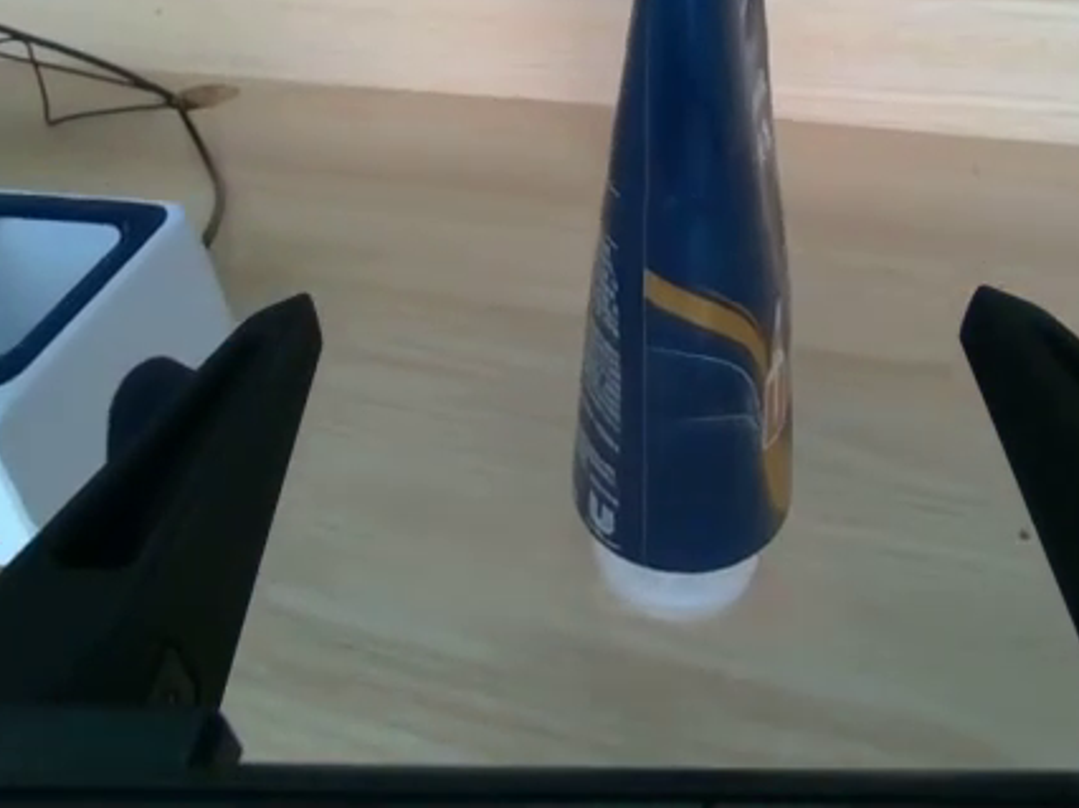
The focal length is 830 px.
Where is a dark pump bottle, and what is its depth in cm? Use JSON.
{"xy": [682, 449], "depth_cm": 17.2}
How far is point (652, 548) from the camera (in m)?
0.20
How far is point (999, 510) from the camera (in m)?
0.25
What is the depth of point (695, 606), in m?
0.23
